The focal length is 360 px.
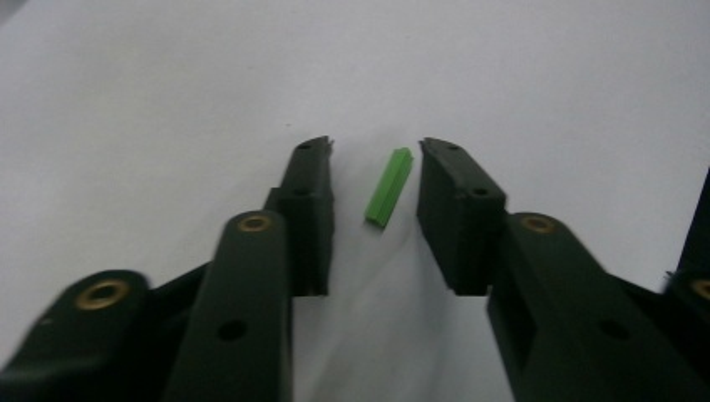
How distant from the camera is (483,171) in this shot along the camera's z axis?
0.083 meters

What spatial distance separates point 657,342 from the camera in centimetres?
4.9

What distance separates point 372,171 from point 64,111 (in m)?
0.094

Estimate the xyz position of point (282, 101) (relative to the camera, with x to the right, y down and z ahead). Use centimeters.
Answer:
(-2.3, -3.2, 11.7)

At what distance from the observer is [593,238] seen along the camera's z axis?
12.1 cm

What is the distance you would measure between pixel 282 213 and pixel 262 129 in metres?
0.047

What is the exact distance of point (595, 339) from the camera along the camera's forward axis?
0.163 feet

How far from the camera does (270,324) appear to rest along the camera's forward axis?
5.1 cm

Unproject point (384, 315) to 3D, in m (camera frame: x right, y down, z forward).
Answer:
(0.008, 0.033, 0.106)

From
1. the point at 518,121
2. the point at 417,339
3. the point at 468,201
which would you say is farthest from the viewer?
the point at 518,121

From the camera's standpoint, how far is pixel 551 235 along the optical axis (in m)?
0.071

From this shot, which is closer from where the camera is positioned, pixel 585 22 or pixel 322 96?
pixel 322 96

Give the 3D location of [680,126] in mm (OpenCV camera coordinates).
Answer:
(123, -28, 136)

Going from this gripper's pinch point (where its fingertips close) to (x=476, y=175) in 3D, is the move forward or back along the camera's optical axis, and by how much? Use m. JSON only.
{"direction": "back", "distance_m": 0.026}

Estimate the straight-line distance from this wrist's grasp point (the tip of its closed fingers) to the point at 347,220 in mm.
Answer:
13

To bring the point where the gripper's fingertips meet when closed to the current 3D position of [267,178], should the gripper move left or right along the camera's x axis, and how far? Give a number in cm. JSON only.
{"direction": "left", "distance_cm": 3.1}

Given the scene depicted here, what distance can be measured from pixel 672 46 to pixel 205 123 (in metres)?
0.180

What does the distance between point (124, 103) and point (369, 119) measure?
2.98 inches

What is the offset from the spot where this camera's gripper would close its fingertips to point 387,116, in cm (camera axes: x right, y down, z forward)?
(0.6, -2.3, 1.3)

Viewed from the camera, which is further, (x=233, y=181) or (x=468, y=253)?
(x=233, y=181)

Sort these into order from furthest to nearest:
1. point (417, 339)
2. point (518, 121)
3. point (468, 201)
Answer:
point (518, 121) > point (417, 339) > point (468, 201)

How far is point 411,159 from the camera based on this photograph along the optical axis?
4.62 inches

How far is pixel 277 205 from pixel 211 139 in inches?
1.90

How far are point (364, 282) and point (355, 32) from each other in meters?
0.085

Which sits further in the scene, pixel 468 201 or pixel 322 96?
pixel 322 96

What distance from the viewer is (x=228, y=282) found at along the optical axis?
0.189 ft

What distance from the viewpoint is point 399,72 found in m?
0.125
